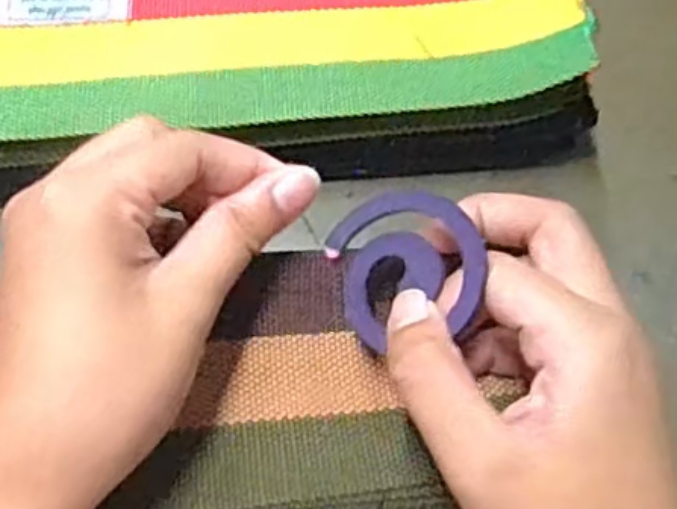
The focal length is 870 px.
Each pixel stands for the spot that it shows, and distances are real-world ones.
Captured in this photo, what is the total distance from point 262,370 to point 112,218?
73 millimetres

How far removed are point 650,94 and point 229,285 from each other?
0.789 ft

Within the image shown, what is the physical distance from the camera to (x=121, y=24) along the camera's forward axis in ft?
1.144

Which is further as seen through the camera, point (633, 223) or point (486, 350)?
point (633, 223)

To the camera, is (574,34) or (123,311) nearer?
(123,311)

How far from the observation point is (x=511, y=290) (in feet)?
0.814

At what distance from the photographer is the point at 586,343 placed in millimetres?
232

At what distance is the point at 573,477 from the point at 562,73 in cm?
16.7

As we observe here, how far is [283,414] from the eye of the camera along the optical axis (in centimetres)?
27.0

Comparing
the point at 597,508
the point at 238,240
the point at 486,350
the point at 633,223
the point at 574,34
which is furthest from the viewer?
the point at 633,223

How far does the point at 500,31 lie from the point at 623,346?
0.527 feet

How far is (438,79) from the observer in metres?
0.337

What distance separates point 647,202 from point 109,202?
0.242 meters

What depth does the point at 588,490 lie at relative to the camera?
222 millimetres

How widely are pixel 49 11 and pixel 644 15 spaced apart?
0.269m

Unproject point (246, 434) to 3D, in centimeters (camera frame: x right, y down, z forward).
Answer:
(-2.8, 5.5, 26.5)

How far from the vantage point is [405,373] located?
9.17 inches

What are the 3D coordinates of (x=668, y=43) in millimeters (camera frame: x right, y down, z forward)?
(153, -98, 408)

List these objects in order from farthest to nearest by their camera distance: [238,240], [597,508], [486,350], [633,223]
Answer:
[633,223] → [486,350] → [238,240] → [597,508]

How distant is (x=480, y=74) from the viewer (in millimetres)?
337

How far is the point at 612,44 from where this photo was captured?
1.339 feet

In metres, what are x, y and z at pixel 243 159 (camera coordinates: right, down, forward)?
(-0.029, -0.028, 0.260)

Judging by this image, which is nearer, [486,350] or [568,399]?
[568,399]
